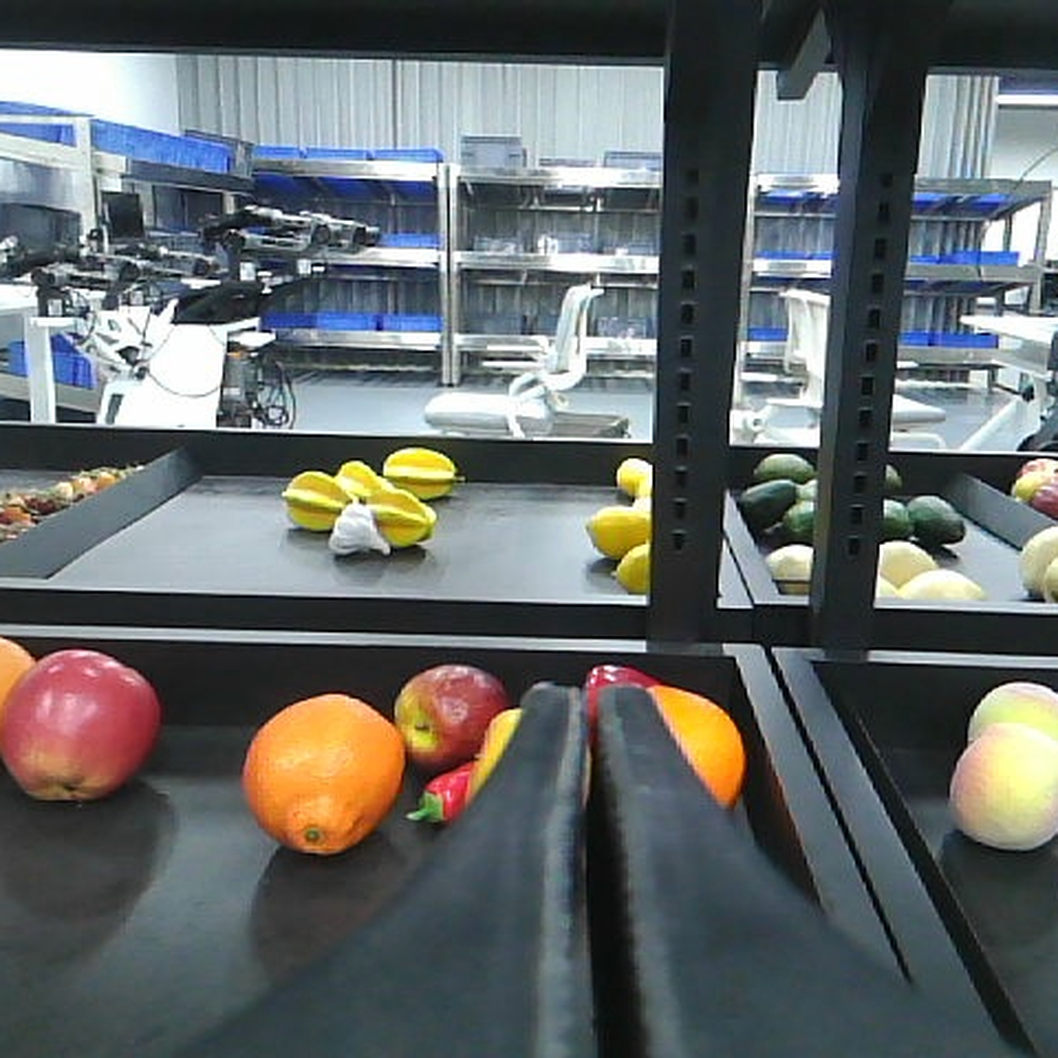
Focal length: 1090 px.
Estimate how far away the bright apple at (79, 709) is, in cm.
68.5
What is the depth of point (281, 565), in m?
1.195
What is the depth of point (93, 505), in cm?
127.8
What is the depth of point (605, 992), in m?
0.097
